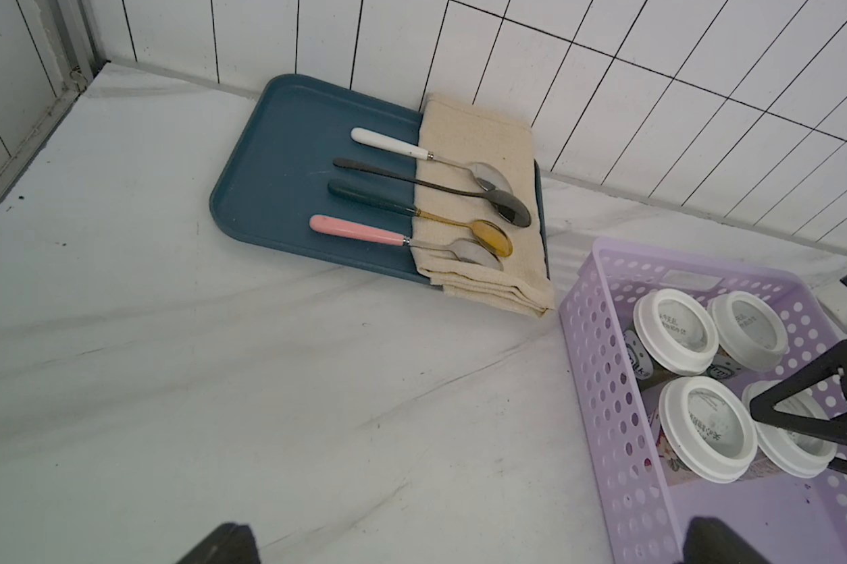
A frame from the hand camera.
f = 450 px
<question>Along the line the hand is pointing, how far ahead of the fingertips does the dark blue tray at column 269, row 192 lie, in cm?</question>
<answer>33.8 cm.</answer>
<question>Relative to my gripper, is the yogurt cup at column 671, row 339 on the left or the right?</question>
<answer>Right.</answer>
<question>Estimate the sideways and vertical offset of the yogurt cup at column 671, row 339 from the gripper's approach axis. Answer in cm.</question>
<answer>16.9 cm to the right and 10.9 cm down.</answer>
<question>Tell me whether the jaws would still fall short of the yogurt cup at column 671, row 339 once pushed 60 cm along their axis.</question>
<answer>No.</answer>
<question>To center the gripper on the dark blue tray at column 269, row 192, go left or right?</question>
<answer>Left.</answer>
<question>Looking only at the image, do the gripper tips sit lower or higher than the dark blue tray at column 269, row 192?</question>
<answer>Lower.</answer>
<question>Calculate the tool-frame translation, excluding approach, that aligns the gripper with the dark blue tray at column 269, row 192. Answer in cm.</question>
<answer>16.6 cm to the left and 3.1 cm down.</answer>
